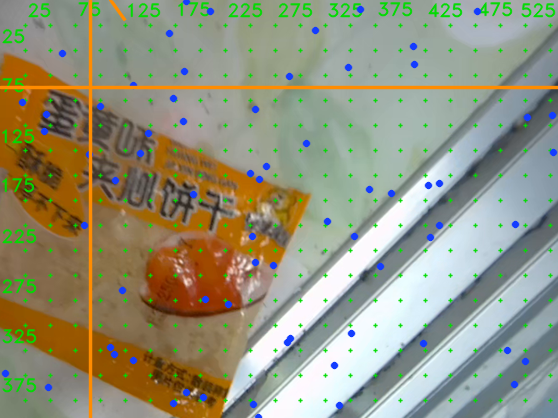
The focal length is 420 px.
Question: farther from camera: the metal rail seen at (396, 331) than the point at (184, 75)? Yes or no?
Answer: yes

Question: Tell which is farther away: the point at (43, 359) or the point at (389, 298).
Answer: My answer is the point at (389, 298).

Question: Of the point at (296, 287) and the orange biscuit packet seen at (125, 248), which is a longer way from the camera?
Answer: I think the point at (296, 287).

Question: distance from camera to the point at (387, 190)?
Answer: Roughly 15.4cm.

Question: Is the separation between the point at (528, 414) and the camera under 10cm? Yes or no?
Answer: no

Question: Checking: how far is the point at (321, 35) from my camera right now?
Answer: 14.2cm or so.

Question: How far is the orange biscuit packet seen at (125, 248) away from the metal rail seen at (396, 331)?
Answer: That's roughly 9.6cm.

